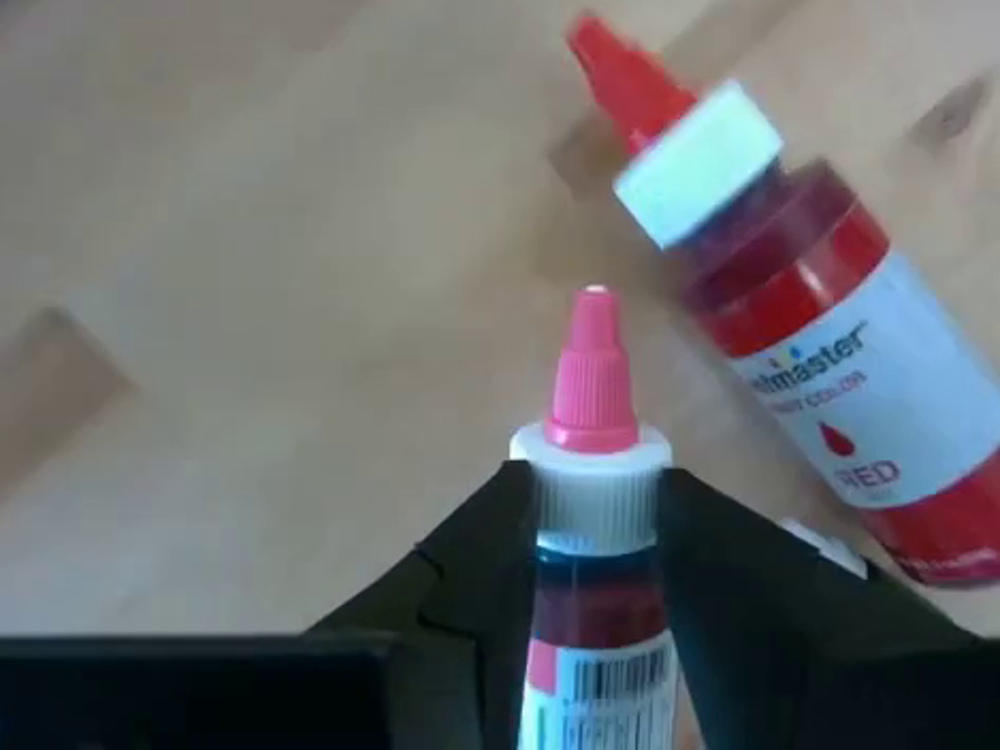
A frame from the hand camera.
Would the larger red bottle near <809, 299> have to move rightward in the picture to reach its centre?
No
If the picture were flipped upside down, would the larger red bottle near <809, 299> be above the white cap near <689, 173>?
Yes
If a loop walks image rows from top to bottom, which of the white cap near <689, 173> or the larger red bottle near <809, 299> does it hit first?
The white cap
